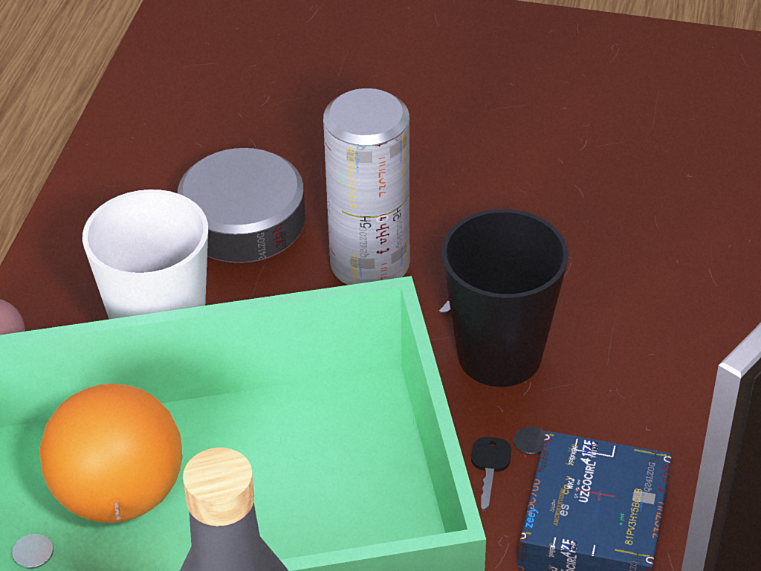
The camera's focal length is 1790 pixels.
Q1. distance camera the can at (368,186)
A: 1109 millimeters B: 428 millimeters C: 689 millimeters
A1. A

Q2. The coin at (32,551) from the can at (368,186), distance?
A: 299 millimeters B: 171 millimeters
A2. A

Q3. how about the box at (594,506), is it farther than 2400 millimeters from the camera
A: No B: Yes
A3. A

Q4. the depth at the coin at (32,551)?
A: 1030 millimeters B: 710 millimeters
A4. A

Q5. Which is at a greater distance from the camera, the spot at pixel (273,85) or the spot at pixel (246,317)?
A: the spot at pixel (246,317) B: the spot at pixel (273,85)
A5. B

